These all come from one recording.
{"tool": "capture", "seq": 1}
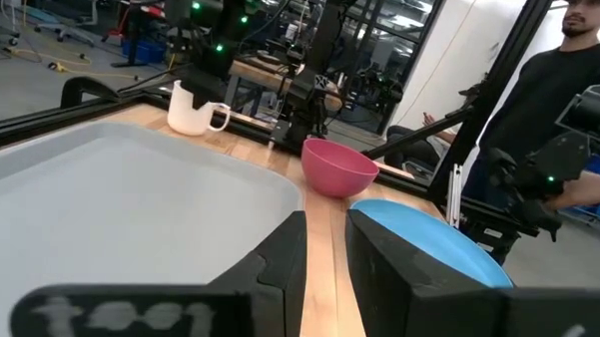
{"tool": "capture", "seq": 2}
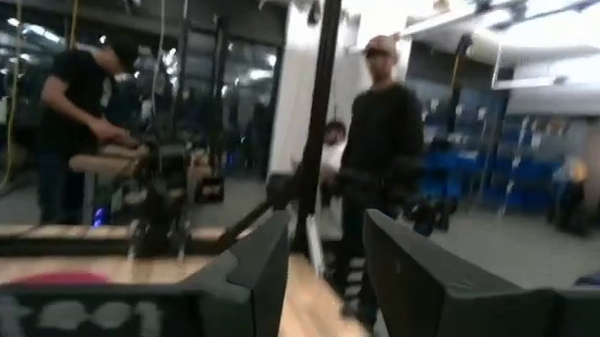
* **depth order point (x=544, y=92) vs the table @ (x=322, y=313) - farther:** point (x=544, y=92)
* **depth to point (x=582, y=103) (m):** 4.04
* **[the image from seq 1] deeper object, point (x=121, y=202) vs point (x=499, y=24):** point (x=499, y=24)
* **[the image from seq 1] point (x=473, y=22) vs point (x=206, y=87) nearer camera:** point (x=206, y=87)
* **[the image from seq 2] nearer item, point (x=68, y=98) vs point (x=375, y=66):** point (x=375, y=66)
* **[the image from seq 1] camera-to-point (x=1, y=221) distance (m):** 0.33
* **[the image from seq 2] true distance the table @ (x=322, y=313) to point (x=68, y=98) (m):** 1.86
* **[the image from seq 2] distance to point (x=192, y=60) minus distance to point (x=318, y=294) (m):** 2.80
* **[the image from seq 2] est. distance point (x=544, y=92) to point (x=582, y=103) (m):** 0.44
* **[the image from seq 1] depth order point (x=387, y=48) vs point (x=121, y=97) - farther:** point (x=387, y=48)
